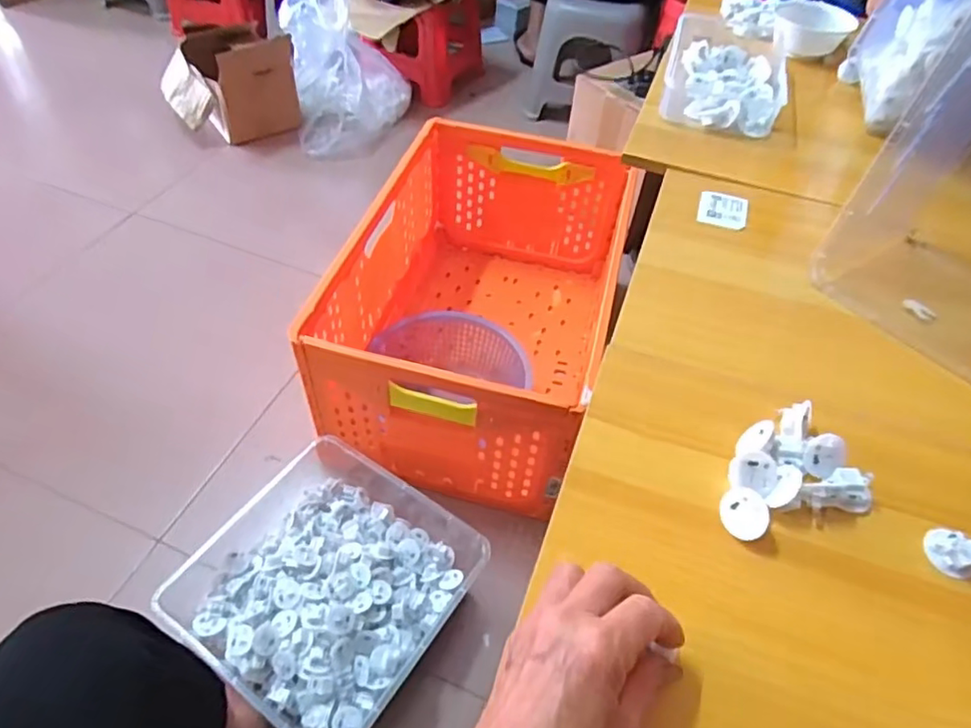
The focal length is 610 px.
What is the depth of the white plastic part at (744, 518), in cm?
41.8
